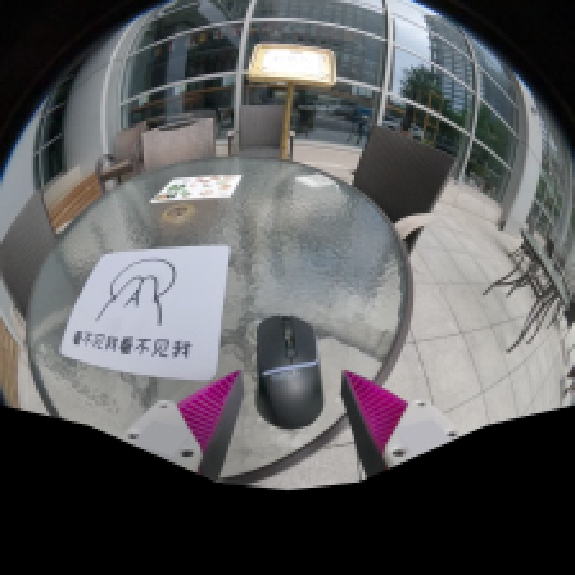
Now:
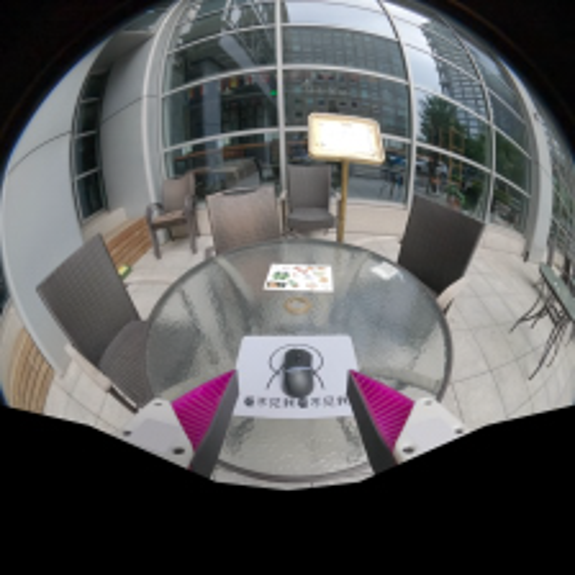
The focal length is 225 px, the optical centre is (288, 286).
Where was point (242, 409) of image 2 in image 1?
[70, 348]
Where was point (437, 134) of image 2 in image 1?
[412, 89]
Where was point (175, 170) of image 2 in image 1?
[130, 122]
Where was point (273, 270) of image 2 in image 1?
[171, 184]
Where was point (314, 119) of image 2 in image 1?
[260, 49]
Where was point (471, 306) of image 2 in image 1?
[438, 260]
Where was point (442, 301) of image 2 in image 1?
[400, 229]
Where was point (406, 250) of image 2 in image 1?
[361, 179]
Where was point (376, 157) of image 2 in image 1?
[326, 80]
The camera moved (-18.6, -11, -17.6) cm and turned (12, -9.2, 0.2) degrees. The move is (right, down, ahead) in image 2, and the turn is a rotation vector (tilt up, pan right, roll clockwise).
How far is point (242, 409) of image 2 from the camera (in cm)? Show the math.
In image 1: (70, 348)
Lens distortion: too large to triangulate
Estimated depth ≈ 38.5 cm
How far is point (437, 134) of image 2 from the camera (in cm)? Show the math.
In image 1: (412, 89)
Lens distortion: too large to triangulate
Estimated depth ≈ 206.0 cm
